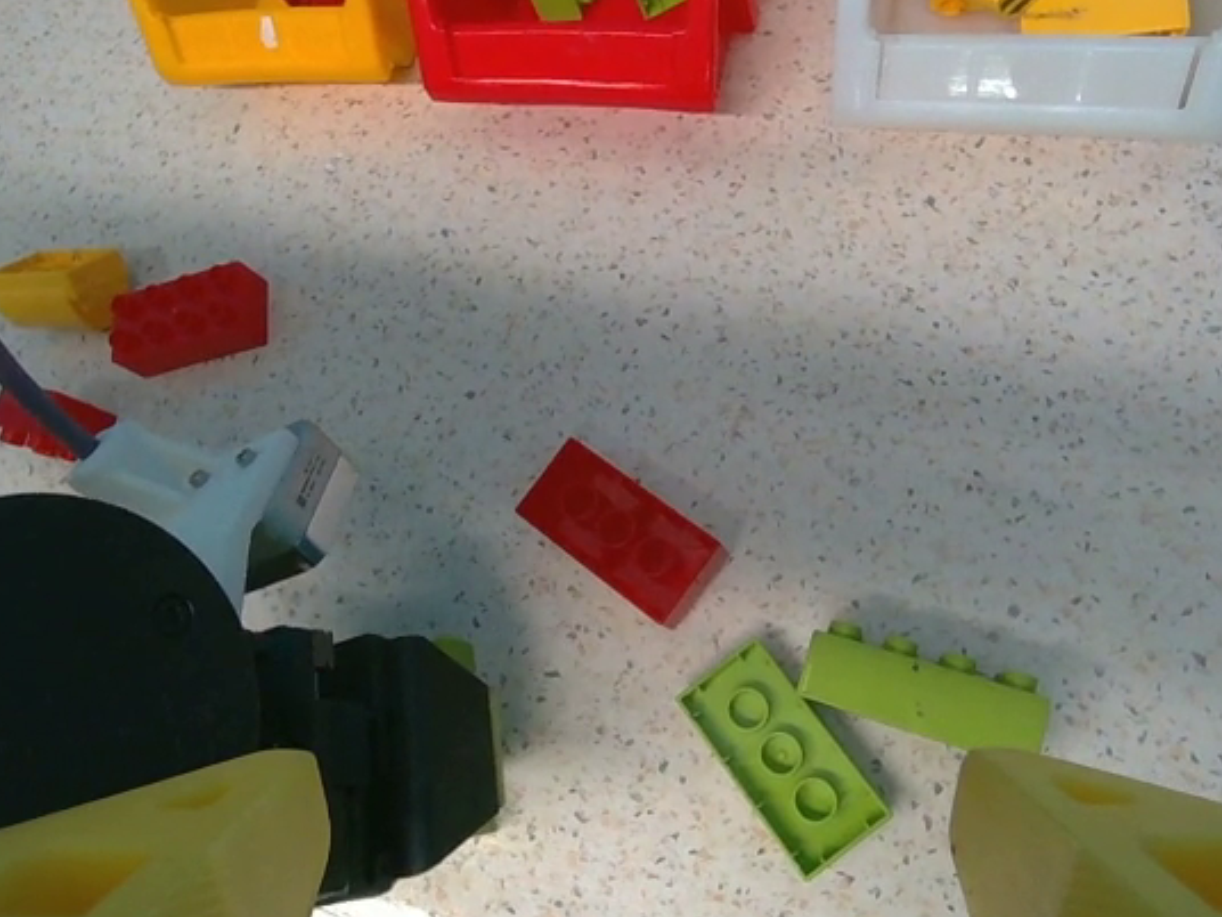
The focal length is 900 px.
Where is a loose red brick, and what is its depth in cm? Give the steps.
Location: (621, 528)
Edge pixels: (543, 471), (700, 591)
Size in pixels = sqrt((700 - 543)**2 + (591 - 471)**2) = 198 px
True size ~ 6.6 cm
Depth = focal length * true size / size in pixels = 900 * 6.6 / 198 = 30.0 cm
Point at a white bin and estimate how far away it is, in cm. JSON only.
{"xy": [1029, 78], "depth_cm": 27.4}
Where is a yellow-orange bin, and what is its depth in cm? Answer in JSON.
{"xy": [256, 33], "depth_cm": 37.4}
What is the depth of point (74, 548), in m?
0.115
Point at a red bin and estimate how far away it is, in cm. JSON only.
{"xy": [575, 67], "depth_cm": 32.7}
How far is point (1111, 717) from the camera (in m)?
0.254
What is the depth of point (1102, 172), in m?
0.300
